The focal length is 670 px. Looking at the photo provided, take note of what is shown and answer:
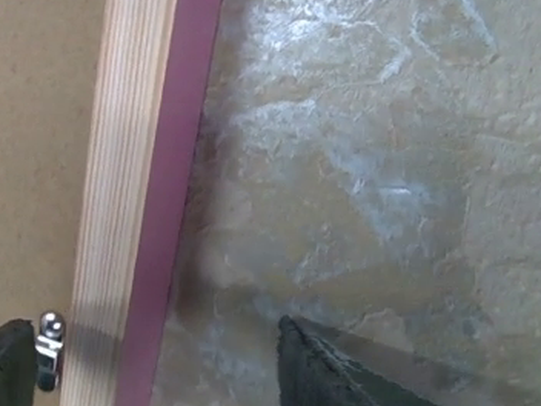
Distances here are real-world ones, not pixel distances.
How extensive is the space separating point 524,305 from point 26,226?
0.372ft

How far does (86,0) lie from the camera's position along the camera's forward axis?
0.143 m

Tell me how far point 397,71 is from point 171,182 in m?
0.052

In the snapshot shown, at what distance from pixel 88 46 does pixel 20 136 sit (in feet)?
0.097

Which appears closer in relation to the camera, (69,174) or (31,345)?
(31,345)

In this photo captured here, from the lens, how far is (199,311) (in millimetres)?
160

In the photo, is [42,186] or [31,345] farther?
[42,186]

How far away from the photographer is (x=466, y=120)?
129mm

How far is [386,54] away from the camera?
0.130 meters

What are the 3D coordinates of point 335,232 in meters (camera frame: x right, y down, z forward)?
(0.013, 0.006, 0.143)

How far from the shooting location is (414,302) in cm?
14.1

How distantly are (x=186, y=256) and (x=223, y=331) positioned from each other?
2.0 centimetres

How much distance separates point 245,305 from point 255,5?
6.6 centimetres

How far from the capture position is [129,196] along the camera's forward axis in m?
0.141

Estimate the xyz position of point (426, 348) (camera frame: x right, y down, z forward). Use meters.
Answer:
(0.031, 0.030, 0.143)

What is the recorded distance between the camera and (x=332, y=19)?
0.433 feet

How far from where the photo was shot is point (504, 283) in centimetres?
13.4

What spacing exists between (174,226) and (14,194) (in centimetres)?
4.4

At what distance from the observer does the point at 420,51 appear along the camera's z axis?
5.05 inches

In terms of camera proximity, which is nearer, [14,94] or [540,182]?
[540,182]

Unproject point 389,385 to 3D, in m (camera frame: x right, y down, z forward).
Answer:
(0.018, 0.028, 0.106)
